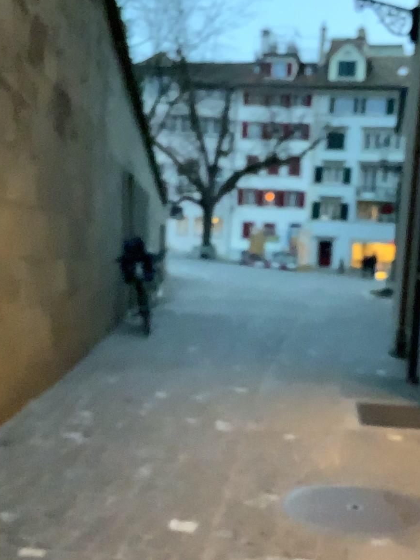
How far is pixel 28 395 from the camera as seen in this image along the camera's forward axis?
5025mm

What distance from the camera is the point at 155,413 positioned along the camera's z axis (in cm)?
500

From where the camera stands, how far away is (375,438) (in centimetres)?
480

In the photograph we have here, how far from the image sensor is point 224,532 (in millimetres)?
3280

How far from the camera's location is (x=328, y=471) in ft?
13.7

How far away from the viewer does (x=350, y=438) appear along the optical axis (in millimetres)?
4771

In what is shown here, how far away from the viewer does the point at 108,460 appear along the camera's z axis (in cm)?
413
